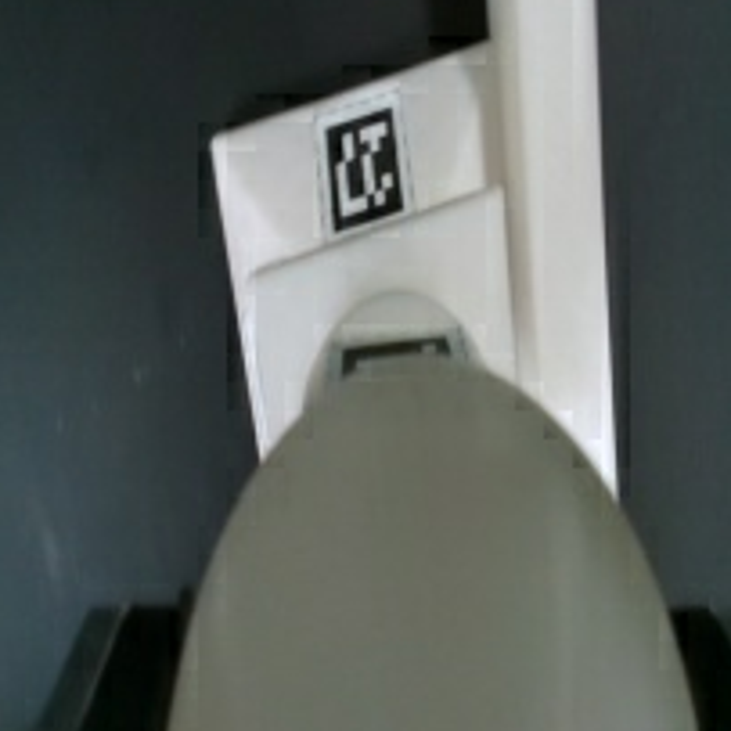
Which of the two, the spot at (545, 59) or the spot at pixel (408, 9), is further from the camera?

The spot at pixel (408, 9).

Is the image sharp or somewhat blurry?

Somewhat blurry

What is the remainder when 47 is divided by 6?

5

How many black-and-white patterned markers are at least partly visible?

Two

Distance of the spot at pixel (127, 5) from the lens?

~6.6 inches.

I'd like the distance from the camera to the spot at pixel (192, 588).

~7.8 inches.

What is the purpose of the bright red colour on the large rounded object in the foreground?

It is not red; it is greyish beige.

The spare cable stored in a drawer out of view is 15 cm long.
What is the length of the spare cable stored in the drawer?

15 cm

